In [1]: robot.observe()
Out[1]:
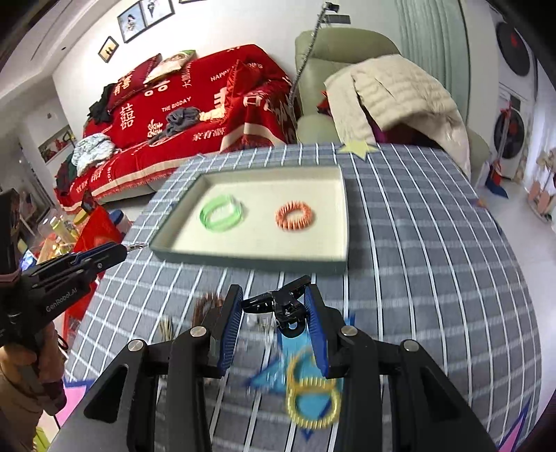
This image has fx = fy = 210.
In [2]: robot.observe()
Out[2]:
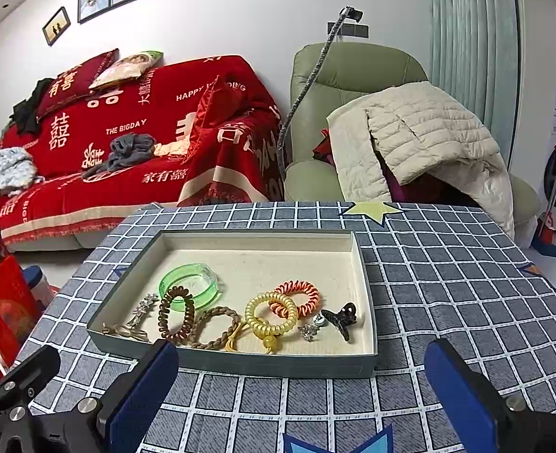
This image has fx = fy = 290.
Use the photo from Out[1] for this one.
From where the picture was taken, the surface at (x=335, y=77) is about 0.710 m away.
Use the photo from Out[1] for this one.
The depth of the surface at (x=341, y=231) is 0.294 m.
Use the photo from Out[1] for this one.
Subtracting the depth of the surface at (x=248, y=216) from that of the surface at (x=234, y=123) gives 0.569 m.
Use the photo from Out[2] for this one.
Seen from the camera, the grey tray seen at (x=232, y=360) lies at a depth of 0.228 m.
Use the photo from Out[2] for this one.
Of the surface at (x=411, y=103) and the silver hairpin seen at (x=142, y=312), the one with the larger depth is the surface at (x=411, y=103).
